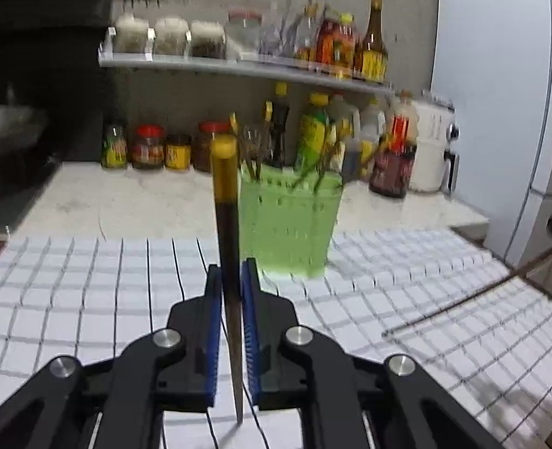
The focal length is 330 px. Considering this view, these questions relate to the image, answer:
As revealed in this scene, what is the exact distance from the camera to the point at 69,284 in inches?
13.51

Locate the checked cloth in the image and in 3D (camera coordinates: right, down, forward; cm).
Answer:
[68,316], at (-21.8, 10.5, 29.7)

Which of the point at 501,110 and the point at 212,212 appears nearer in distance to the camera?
the point at 212,212

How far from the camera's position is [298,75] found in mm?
747

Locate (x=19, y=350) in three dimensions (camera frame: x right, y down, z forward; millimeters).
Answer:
(-243, 133, 235)

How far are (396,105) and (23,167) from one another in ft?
3.078

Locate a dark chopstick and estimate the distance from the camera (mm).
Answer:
(226,219), 101 mm

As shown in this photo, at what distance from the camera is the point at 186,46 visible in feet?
2.215

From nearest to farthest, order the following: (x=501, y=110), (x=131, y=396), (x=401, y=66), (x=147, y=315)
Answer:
1. (x=131, y=396)
2. (x=147, y=315)
3. (x=501, y=110)
4. (x=401, y=66)

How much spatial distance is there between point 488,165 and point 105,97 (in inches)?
44.07

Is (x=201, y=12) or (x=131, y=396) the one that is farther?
(x=201, y=12)

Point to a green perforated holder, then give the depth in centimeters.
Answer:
(288, 230), 44.4 centimeters

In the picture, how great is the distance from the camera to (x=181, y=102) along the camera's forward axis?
0.798 meters

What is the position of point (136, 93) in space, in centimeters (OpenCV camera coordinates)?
(-35.1, -33.3, 74.1)

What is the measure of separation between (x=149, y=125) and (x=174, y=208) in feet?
0.957

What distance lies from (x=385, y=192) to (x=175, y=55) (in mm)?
639

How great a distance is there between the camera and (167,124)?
2.656 feet

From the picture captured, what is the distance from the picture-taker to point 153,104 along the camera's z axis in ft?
2.531

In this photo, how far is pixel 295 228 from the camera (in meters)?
0.444

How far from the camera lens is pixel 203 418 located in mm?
239
